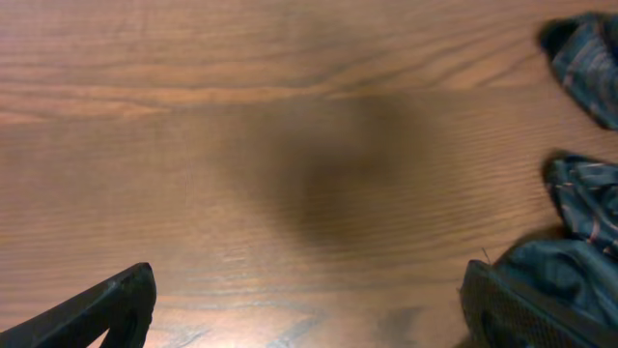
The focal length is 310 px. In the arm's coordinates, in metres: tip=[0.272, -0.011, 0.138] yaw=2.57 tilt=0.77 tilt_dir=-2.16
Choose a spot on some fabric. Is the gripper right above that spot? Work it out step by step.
Fabric: pixel (580, 178)
Spot straight below the gripper: (302, 284)
Offset right in the picture ≈ 0.233 m
Offset up in the picture ≈ 0.085 m
Picture right, in the arm's axes = (cos(yaw), sin(yaw)) = (cos(2.57), sin(2.57)) = (-0.841, 0.541)
Picture up, in the arm's axes = (-sin(yaw), cos(yaw)) = (-0.541, -0.841)
Move = offset right × picture right + offset up × picture up = 0.233 × (-0.841, 0.541) + 0.085 × (-0.541, -0.841) = (-0.242, 0.055) m
Goal = tip + move = (0.272, -0.011) + (-0.242, 0.055) = (0.030, 0.044) m
Distance to move = √((-0.242)² + 0.055²) = 0.248 m
Lined up (within 0.02 m)? 0.248 ≥ 0.02, so no
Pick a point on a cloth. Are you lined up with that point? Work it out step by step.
Cloth: pixel (563, 267)
Spot straight below the gripper: (302, 284)
Offset right in the picture ≈ 0.203 m
Offset up in the picture ≈ 0.013 m
Picture right, in the arm's axes = (cos(yaw), sin(yaw)) = (cos(2.57), sin(2.57)) = (-0.841, 0.541)
Picture up, in the arm's axes = (-sin(yaw), cos(yaw)) = (-0.541, -0.841)
Move = offset right × picture right + offset up × picture up = 0.203 × (-0.841, 0.541) + 0.013 × (-0.541, -0.841) = (-0.178, 0.099) m
Goal = tip + move = (0.272, -0.011) + (-0.178, 0.099) = (0.094, 0.088) m
Distance to move = √((-0.178)² + 0.099²) = 0.204 m
Lined up (within 0.02 m)? 0.204 ≥ 0.02, so no
